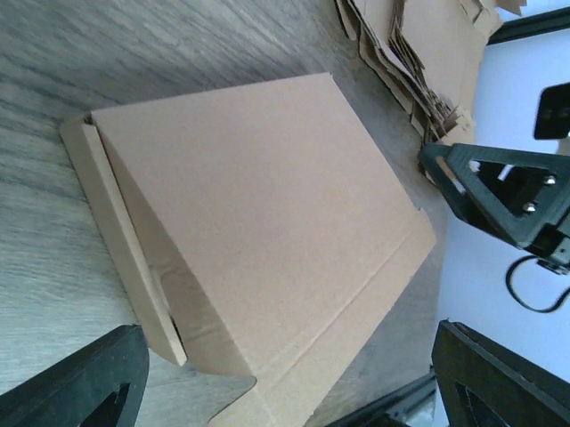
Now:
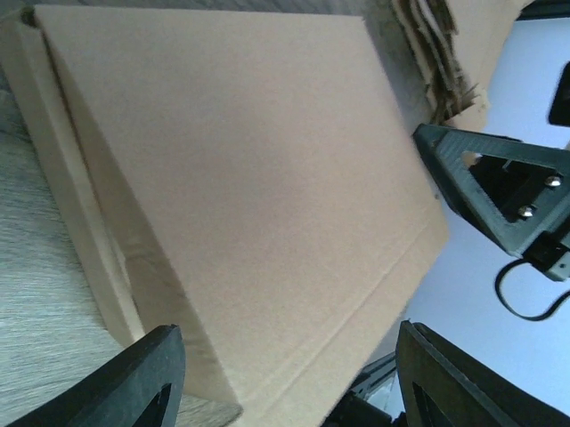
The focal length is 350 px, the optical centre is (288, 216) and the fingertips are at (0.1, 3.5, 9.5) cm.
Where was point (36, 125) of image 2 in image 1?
[92, 189]
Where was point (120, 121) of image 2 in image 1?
[151, 177]
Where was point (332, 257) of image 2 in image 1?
[321, 263]
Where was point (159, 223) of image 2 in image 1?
[182, 244]
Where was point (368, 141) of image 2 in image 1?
[345, 169]
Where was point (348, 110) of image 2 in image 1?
[324, 147]
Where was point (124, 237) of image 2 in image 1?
[158, 259]
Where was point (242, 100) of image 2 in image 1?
[235, 151]
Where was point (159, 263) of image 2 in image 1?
[184, 273]
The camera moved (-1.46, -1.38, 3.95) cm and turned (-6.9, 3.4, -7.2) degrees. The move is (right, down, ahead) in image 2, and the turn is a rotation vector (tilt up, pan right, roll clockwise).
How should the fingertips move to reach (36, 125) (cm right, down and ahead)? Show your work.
In image 1: (92, 189)
Lens distortion: small
With the camera's turn undone = (92, 189) rotated by (6.9, -3.4, 7.2) degrees = (67, 117)
Shift in x = 67 - 36 = 31 px
Pixels from centre = 67 - 288 = -221 px
Depth = (focal length × move right - pixels from centre × move ahead) / shift = (350 × (-1.46) - (-221) × 3.95) / 31 = (-511 - (-872.95)) / 31 = 361.95 / 31 = 11.7 cm
Right of the camera = (x - centre x) × depth / focal length = (36 - 288) × 11.7 / 350 = -8.4 cm
Down from the camera = (y - centre y) × depth / focal length = (125 - 216) × 11.7 / 350 = -3.0 cm
Offset = (right, down, depth) - fingertips = (-8.4, -3.0, 11.7) - (0.1, 3.5, 9.5) = (-8.5, -6.5, 2.2) cm
Would the fingertips close on that exact spot? no
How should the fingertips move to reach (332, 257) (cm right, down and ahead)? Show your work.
In image 1: (321, 263)
Lens distortion: small
With the camera's turn undone = (321, 263) rotated by (6.9, -3.4, 7.2) degrees = (297, 223)
Shift in x = 297 - 332 = -35 px
Pixels from centre = 297 - 288 = 9 px
Depth = (focal length × move right - pixels from centre × move ahead) / shift = (350 × (-1.46) - 9 × 3.95) / (-35) = (-511 - 35.55) / (-35) = -546.55 / (-35) = 15.6 cm
Right of the camera = (x - centre x) × depth / focal length = (332 - 288) × 15.6 / 350 = 2.0 cm
Down from the camera = (y - centre y) × depth / focal length = (257 - 216) × 15.6 / 350 = 1.8 cm
Offset = (right, down, depth) - fingertips = (2.0, 1.8, 15.6) - (0.1, 3.5, 9.5) = (1.9, -1.7, 6.1) cm
Would the fingertips close on that exact spot? no
